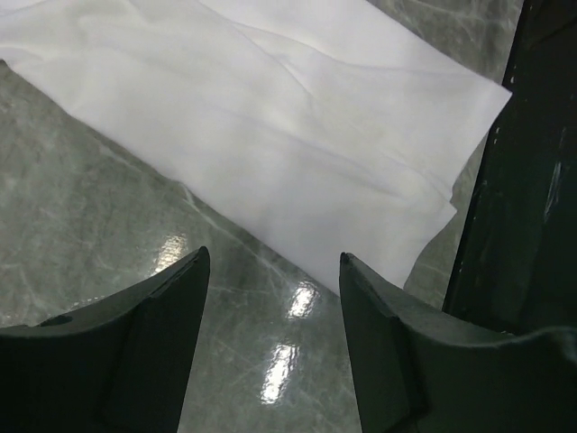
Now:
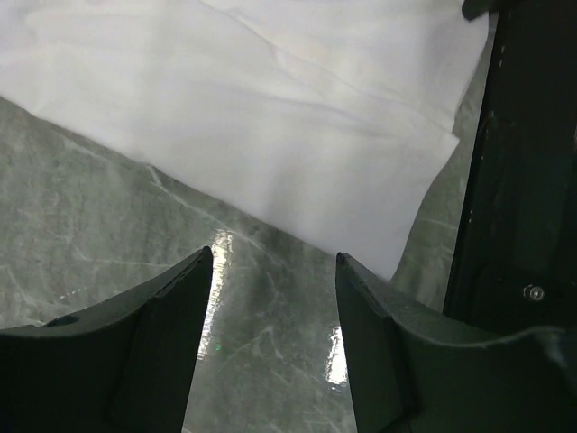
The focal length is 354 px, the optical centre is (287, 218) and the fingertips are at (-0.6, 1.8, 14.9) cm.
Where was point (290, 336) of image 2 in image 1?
[299, 360]
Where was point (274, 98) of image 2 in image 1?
[305, 143]
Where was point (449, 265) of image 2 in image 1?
[440, 307]
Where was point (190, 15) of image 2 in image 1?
[241, 52]
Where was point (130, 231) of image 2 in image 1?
[156, 245]
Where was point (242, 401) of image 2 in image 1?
[248, 420]
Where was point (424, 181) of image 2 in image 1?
[425, 239]
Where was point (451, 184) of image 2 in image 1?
[448, 237]
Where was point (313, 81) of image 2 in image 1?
[340, 135]
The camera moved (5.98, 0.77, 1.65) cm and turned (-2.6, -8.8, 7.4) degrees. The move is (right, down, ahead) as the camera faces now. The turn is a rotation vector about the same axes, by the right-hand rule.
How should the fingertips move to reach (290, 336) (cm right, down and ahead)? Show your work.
In image 1: (299, 360)
Lens distortion: small
With the camera's turn undone = (299, 360) rotated by (2.6, 8.8, -7.4) degrees = (371, 338)
Parallax in x = 371 - 290 = 81 px
Pixels from centre = 371 - 287 = 84 px
Depth = (focal length · move right - pixels from centre · move ahead) / parallax = (354 · 5.98 - 84 · 1.65) / 81 = (2116.92 - 138.6) / 81 = 1978.32 / 81 = 24.4 cm
Right of the camera = (x - centre x) · depth / focal length = (290 - 287) · 24.4 / 354 = 0.2 cm
Down from the camera = (y - centre y) · depth / focal length = (336 - 218) · 24.4 / 354 = 8.1 cm
From the fingertips = (right, down, depth) - fingertips = (0.2, 8.1, 24.4) - (-0.6, 1.8, 14.9) = (0.8, 6.3, 9.5) cm
Between the fingers? no
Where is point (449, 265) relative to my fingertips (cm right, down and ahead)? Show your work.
In image 1: (440, 307)
Lens distortion: small
With the camera's turn undone = (440, 307) rotated by (2.6, 8.8, -7.4) degrees = (518, 271)
Parallax in x = 518 - 449 = 69 px
Pixels from centre = 518 - 287 = 231 px
Depth = (focal length · move right - pixels from centre · move ahead) / parallax = (354 · 5.98 - 231 · 1.65) / 69 = (2116.92 - 381.15) / 69 = 1735.77 / 69 = 25.2 cm
Right of the camera = (x - centre x) · depth / focal length = (449 - 287) · 25.2 / 354 = 11.5 cm
Down from the camera = (y - centre y) · depth / focal length = (265 - 218) · 25.2 / 354 = 3.3 cm
From the fingertips = (right, down, depth) - fingertips = (11.5, 3.3, 25.2) - (-0.6, 1.8, 14.9) = (12.1, 1.5, 10.3) cm
Between the fingers? no
